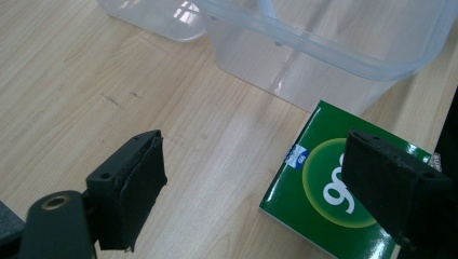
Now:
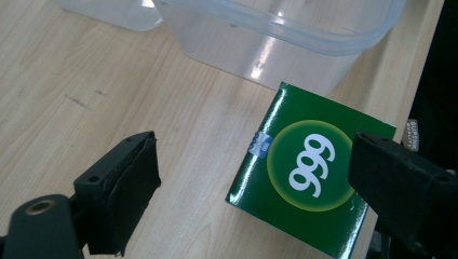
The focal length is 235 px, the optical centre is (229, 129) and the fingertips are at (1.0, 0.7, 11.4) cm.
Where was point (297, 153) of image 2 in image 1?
[332, 168]
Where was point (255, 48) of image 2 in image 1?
[289, 65]
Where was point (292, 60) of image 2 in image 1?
[325, 81]
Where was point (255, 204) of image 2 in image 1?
[288, 214]
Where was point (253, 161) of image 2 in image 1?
[288, 172]
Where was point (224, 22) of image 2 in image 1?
[262, 36]
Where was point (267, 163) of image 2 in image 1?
[302, 175]
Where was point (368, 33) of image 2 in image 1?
[409, 63]
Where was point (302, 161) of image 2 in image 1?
[337, 177]
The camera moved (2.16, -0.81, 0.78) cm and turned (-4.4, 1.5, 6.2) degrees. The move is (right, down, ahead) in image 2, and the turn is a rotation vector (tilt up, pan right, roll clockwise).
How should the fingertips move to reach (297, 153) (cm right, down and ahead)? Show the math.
In image 1: (332, 168)
Lens distortion: small
Corrected for the turn = (332, 168) rotated by (4.4, -1.5, -6.2) degrees = (327, 139)
Shift in x = 327 - 297 = 30 px
Pixels from centre = 327 - 229 = 98 px
Depth = (focal length * move right - pixels from centre * move ahead) / shift = (235 * 2.16 - 98 * 0.78) / 30 = (507.6 - 76.44) / 30 = 431.16 / 30 = 14.4 cm
Right of the camera = (x - centre x) * depth / focal length = (297 - 229) * 14.4 / 235 = 4.2 cm
Down from the camera = (y - centre y) * depth / focal length = (153 - 129) * 14.4 / 235 = 1.5 cm
Offset = (right, down, depth) - fingertips = (4.2, 1.5, 14.4) - (1.0, 0.7, 11.4) = (3.2, 0.8, 3.0) cm
Between the fingers? no
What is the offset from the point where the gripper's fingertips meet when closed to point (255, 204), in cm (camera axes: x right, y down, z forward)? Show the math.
In image 1: (288, 214)
Lens distortion: small
Corrected for the turn = (288, 214) rotated by (4.4, -1.5, -6.2) degrees = (288, 187)
Shift in x = 288 - 255 = 33 px
Pixels from centre = 288 - 229 = 59 px
Depth = (focal length * move right - pixels from centre * move ahead) / shift = (235 * 2.16 - 59 * 0.78) / 33 = (507.6 - 46.02) / 33 = 461.58 / 33 = 14.0 cm
Right of the camera = (x - centre x) * depth / focal length = (255 - 229) * 14.0 / 235 = 1.5 cm
Down from the camera = (y - centre y) * depth / focal length = (204 - 129) * 14.0 / 235 = 4.5 cm
Offset = (right, down, depth) - fingertips = (1.5, 4.5, 14.0) - (1.0, 0.7, 11.4) = (0.5, 3.8, 2.6) cm
Between the fingers? no
